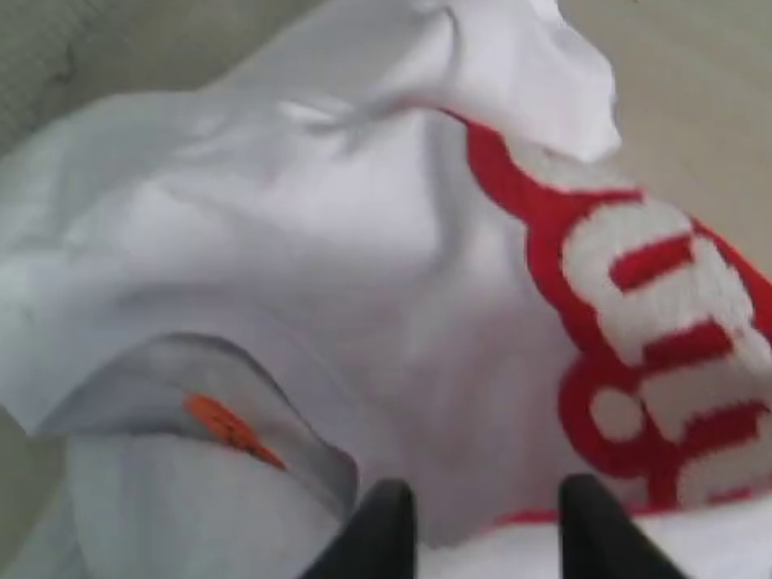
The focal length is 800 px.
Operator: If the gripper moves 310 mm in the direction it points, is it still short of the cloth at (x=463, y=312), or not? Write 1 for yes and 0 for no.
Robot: 0
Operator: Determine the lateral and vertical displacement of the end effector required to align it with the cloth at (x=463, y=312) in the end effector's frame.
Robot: Move the gripper 9 mm to the left and 20 mm down.
